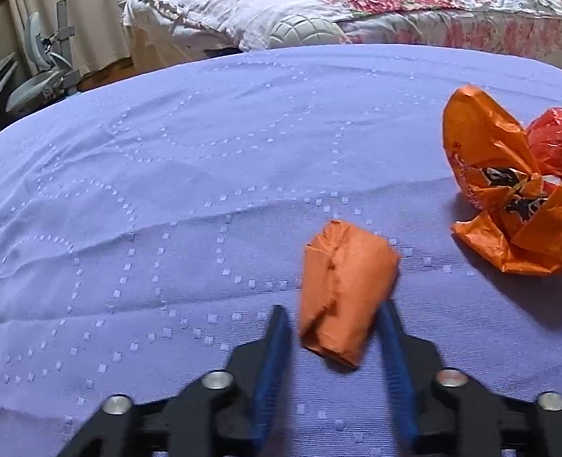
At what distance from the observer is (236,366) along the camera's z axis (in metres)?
0.089

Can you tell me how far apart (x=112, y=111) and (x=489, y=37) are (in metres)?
0.783

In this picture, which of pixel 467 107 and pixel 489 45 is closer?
pixel 467 107

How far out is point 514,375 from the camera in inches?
3.69

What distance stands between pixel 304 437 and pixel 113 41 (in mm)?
2808

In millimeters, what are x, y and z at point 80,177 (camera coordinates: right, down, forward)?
(-145, -36, 214)

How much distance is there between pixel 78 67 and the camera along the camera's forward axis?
2055mm

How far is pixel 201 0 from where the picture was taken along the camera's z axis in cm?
57.5

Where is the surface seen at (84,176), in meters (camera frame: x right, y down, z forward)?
(-0.142, -0.036, 0.214)

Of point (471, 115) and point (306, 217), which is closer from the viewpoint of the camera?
point (471, 115)

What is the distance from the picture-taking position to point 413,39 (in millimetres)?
485

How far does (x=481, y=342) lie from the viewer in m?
0.105

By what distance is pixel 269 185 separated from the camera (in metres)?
0.177

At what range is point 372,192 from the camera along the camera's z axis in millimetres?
163

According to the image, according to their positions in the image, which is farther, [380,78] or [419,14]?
[419,14]

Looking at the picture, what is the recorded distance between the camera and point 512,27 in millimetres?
612

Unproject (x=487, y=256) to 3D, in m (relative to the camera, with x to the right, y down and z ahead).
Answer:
(0.083, 0.012, 0.120)

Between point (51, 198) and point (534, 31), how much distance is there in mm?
1153

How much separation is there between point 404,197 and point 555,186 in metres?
0.076

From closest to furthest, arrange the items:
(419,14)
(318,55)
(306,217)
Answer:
(306,217)
(318,55)
(419,14)

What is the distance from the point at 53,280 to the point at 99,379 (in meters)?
0.071

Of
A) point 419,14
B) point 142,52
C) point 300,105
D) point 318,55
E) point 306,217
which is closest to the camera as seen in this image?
point 306,217

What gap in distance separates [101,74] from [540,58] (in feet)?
9.072
